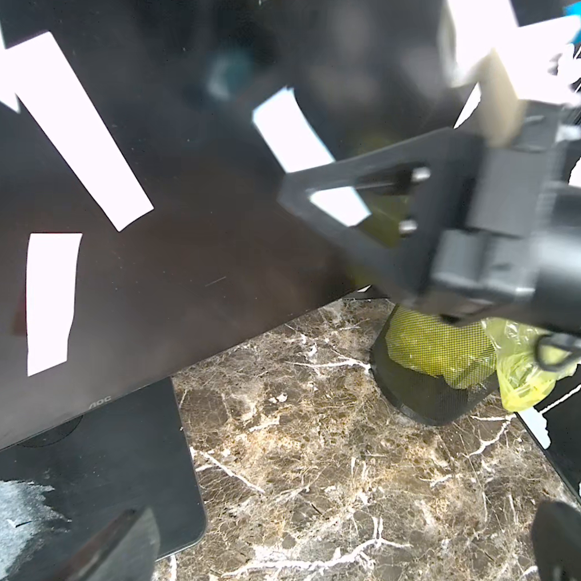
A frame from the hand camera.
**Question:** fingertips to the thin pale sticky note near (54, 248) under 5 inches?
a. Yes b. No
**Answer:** b

